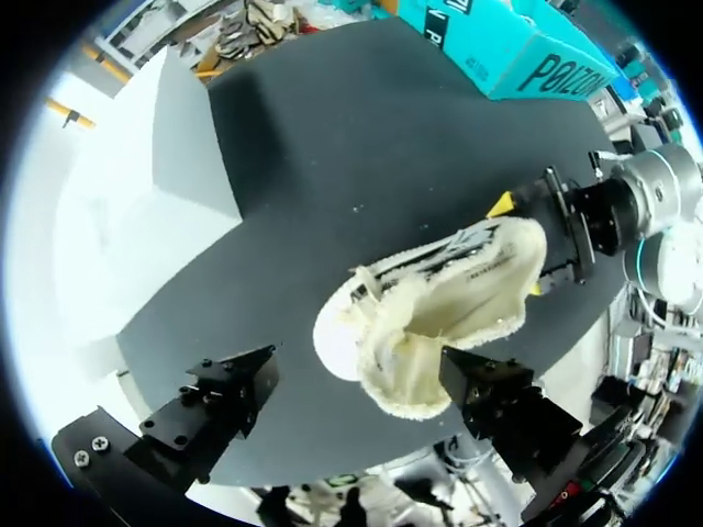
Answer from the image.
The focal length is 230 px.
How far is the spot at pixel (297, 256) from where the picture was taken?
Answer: 24.3 cm.
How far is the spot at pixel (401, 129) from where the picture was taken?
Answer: 24.0 cm.
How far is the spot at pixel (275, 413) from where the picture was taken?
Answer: 24.5 cm.
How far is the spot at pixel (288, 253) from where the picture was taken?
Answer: 24.3 cm.
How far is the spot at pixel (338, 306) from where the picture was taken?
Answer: 22.3 cm.
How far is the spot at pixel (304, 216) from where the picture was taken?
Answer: 24.3 cm.
